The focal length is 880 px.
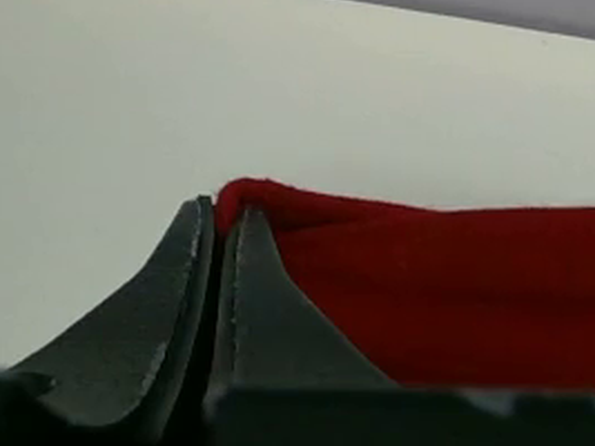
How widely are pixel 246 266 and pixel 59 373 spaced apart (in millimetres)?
37

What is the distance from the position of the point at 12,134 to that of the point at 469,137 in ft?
0.596

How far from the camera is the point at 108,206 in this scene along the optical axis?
1.074 ft

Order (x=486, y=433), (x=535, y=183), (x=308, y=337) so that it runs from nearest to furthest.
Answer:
(x=486, y=433) → (x=308, y=337) → (x=535, y=183)

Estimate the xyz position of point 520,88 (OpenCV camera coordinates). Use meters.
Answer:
(0.092, -0.056, 0.361)

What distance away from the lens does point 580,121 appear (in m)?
0.356

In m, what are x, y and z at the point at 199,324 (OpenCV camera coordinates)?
(-0.010, 0.010, 0.092)

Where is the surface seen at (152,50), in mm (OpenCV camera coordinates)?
(-61, -73, 360)

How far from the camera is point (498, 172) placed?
0.343m

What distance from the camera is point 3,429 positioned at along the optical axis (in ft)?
0.116

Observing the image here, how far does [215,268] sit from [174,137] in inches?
9.36

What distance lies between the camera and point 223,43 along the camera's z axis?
1.192ft

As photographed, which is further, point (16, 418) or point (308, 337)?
point (308, 337)

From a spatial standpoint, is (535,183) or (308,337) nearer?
(308,337)

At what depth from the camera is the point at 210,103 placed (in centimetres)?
35.0

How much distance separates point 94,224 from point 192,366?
25.2cm

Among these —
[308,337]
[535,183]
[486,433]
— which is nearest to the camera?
[486,433]

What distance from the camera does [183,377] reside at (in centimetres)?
7.8

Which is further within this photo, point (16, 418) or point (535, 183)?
point (535, 183)

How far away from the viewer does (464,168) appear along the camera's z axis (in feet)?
1.125

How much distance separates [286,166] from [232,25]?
2.85 inches

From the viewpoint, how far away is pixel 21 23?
36.3 cm

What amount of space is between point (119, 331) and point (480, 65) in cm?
30.1
